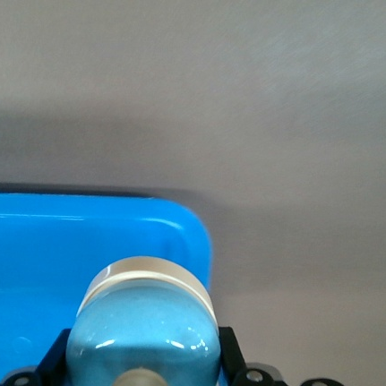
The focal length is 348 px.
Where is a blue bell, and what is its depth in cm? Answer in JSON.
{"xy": [141, 332], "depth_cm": 11.7}
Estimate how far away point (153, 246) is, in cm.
24.6
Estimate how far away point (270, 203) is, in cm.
24.0
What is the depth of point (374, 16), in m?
0.203
